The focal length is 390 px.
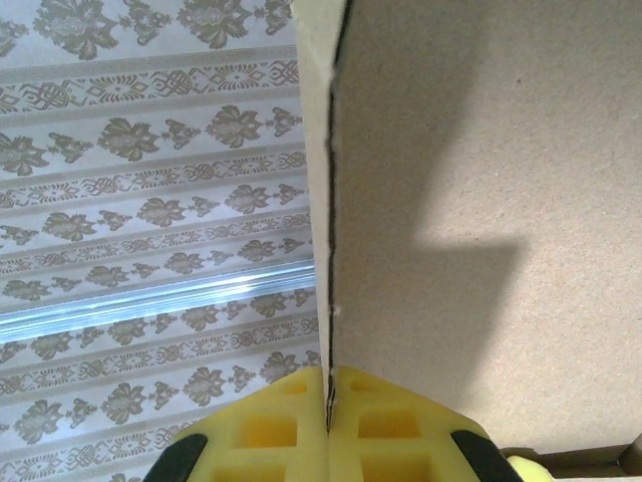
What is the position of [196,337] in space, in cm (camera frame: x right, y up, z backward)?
(-24.0, -18.2, -73.3)

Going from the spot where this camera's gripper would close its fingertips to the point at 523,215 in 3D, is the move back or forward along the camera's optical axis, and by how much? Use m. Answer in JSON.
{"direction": "forward", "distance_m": 0.019}

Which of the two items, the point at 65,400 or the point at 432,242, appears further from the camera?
the point at 65,400

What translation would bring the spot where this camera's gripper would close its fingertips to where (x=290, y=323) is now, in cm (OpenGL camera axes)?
(-6.6, -12.5, -66.4)

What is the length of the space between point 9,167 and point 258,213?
337mm

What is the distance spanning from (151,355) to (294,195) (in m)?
0.394

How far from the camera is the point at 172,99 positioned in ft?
1.526

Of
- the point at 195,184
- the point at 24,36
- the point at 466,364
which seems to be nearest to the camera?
the point at 466,364

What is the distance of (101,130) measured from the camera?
474 mm

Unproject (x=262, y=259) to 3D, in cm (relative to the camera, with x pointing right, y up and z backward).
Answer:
(-12.1, -3.7, -77.1)

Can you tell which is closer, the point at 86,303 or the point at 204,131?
the point at 204,131

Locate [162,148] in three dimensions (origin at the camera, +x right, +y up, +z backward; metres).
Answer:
(-0.214, 0.122, -0.515)

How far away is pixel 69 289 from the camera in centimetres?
70.3

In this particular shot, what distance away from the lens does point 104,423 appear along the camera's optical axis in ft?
2.109

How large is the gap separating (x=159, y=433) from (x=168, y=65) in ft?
1.829

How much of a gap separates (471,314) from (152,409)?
0.682 meters

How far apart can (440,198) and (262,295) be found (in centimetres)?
71.5

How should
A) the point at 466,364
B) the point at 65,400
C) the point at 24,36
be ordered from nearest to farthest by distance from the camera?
1. the point at 466,364
2. the point at 24,36
3. the point at 65,400

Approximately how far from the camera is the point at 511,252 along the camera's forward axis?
0.117 metres

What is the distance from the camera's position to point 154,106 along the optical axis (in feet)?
1.533

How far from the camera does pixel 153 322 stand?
0.748 meters

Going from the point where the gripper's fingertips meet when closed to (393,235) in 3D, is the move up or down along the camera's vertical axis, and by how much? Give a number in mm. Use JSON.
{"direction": "up", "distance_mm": 37}

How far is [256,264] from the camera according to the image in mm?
779

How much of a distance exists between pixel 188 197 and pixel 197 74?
20.2cm

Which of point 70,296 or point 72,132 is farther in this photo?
point 70,296

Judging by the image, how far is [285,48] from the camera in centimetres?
44.7

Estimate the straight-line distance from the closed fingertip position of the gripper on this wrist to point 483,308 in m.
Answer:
0.061
